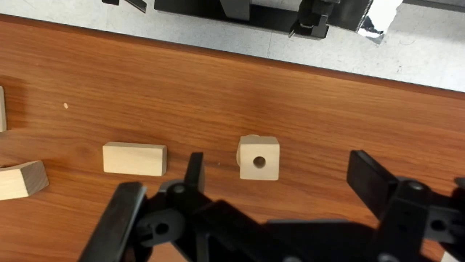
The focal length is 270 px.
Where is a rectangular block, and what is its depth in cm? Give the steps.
Pixel: (131, 158)
Endpoints: (103, 156), (166, 161)
Span in the image = √((166 - 103)² + (161 - 156)²) = 63 px
Actual span ≈ 6.2 cm
Depth = focal length × actual span / span in the image = 270 × 6.2 / 63 = 26.6 cm
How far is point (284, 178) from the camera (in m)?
0.270
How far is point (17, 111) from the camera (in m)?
0.279
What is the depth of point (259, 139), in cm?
24.2
